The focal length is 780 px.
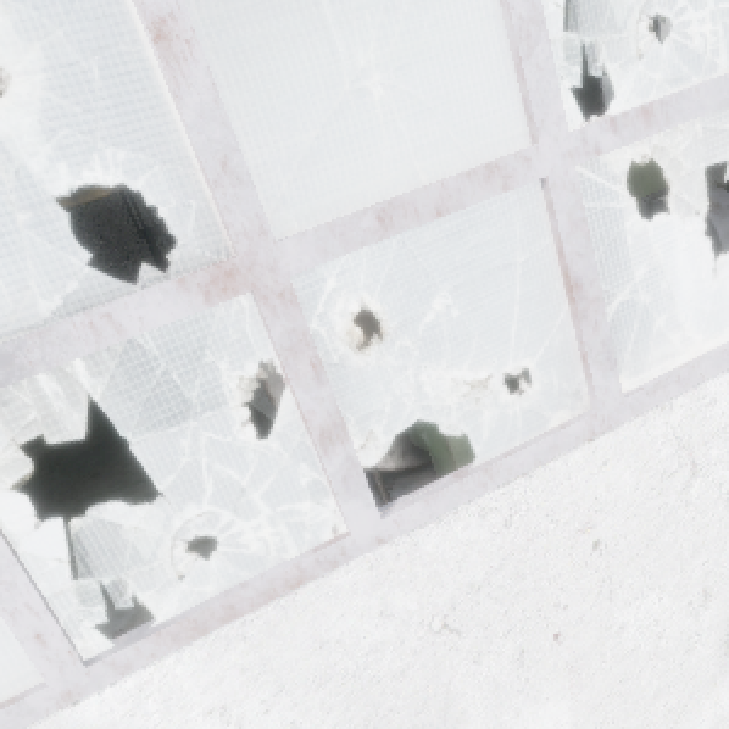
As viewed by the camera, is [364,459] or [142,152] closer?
[364,459]

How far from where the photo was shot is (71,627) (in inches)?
385

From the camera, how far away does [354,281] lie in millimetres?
10007

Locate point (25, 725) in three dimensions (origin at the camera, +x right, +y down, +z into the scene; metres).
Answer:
(-1.29, 1.39, 2.89)

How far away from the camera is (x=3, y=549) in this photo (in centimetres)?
281

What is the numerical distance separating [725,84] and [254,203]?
219 cm

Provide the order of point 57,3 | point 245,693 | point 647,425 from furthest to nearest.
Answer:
point 57,3
point 647,425
point 245,693

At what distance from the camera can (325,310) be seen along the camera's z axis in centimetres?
992

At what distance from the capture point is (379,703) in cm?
336

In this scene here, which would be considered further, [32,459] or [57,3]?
[32,459]

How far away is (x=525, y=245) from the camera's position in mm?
10829

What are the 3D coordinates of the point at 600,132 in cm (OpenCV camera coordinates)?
(101, -93, 345)

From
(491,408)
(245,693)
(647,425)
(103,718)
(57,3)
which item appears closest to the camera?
(103,718)

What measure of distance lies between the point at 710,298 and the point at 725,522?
1070cm

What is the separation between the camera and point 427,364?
10509 millimetres

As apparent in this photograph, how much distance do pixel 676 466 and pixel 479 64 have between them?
7184mm

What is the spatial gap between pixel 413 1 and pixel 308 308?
49.1ft

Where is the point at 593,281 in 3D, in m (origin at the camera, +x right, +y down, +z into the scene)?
(1.03, -0.34, 3.53)

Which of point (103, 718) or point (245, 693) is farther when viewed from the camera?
point (245, 693)

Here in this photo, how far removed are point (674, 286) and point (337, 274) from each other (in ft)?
19.0

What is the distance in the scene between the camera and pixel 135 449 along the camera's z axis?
17213 mm

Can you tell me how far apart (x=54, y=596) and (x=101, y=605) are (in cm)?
124

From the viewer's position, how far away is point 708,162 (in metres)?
16.1
